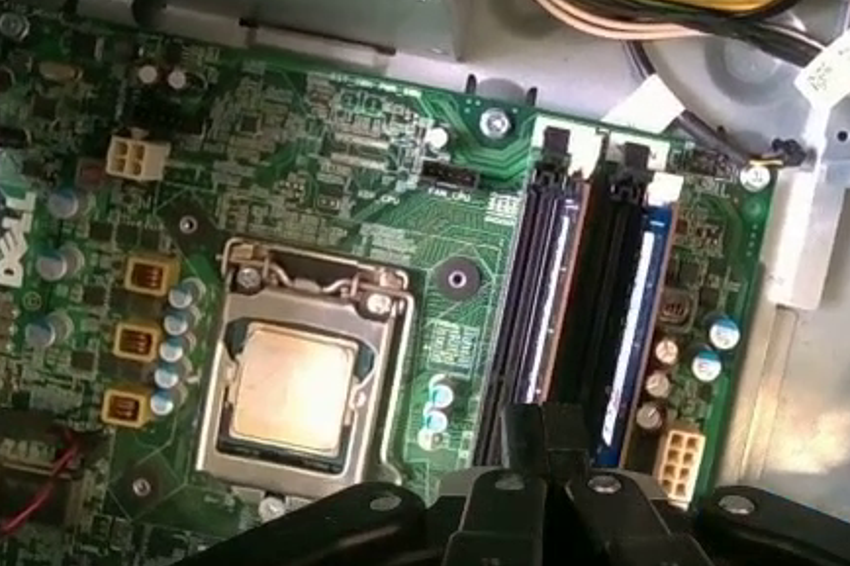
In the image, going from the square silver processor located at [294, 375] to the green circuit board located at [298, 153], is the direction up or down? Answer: Up
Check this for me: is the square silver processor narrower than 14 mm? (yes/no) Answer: No
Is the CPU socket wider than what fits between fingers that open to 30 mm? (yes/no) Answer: Yes
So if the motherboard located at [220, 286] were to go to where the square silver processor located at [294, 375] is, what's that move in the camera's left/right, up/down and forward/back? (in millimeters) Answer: Right: 21 mm, down: 24 mm, back: 2 mm
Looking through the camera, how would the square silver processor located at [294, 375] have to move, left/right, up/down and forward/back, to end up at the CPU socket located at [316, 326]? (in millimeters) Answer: Right: 6 mm, up: 13 mm, back: 0 mm
